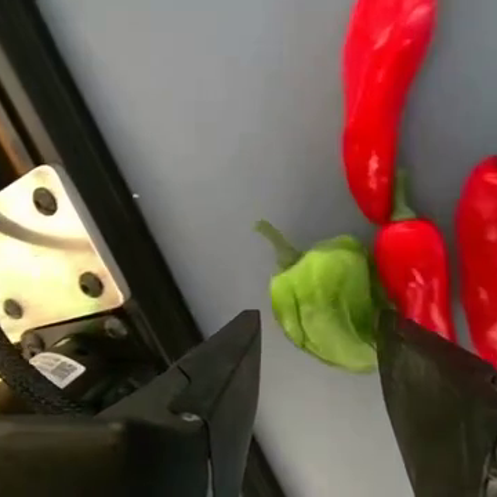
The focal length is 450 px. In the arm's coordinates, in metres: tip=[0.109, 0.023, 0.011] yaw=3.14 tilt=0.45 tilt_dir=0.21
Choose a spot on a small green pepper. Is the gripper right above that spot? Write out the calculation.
Small green pepper: at (329, 296)
Where the gripper would land: (322, 307)
Gap right in the image ~ 0.001 m
Gap up in the image ~ 0.003 m
Image right, in the arm's axes = (cos(yaw), sin(yaw)) = (cos(3.14), sin(3.14)) = (-1.000, 0.002)
Image up, in the arm's axes = (-sin(yaw), cos(yaw)) = (-0.002, -1.000)
Move = gap right * image right + gap up * image up = 0.001 * (-1.000, 0.002) + 0.003 * (-0.002, -1.000) = (-0.001, -0.003) m
New position = tip + move = (0.109, 0.023) + (-0.001, -0.003) = (0.108, 0.020) m
Length of the move = sqrt((-0.001)**2 + (-0.003)**2) = 0.003 m
Lined up (within 0.02 m)? 0.003 < 0.02, so yes
